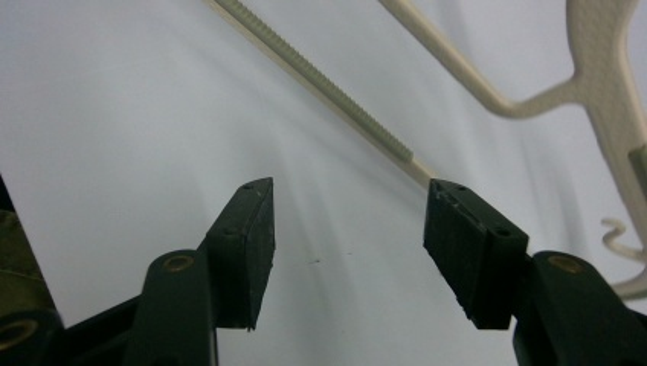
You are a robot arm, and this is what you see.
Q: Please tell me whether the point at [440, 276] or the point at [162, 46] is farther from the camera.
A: the point at [440, 276]
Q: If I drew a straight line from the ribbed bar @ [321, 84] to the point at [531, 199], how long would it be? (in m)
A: about 0.14 metres
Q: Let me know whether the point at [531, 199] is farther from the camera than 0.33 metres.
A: no
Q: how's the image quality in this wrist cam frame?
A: Dim, soft and a bit grainy
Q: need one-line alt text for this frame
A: Black gripper fingers open over a white surface with a beige hanger lying on it.
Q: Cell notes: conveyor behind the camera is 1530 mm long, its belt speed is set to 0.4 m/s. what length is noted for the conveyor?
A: The conveyor is noted as 1530 mm long.
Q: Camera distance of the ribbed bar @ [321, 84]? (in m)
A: about 0.17 metres
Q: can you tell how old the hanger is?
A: No, the photo doesn't show how old the hanger is.
